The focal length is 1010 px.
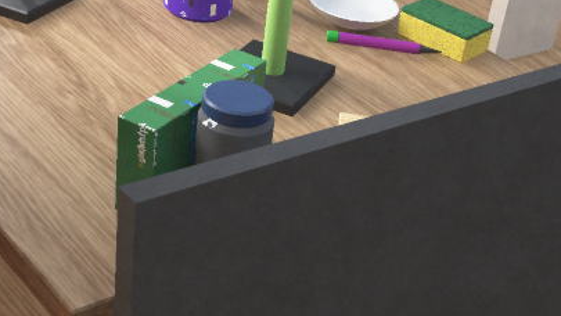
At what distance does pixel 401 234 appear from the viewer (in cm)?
80.2

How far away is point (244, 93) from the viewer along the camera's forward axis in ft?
2.78

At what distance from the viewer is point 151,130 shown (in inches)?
32.13

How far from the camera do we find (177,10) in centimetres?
120.7

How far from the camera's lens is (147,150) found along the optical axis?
827 mm

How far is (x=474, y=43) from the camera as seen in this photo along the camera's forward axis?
1214 mm

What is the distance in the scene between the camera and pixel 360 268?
790mm

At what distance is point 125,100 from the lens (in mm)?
1036

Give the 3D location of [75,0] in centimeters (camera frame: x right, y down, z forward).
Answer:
(-23.6, -18.2, 122.1)

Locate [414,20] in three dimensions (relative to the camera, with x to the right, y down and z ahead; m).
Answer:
(0.165, -0.170, 1.235)

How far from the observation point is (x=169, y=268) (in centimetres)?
65.6
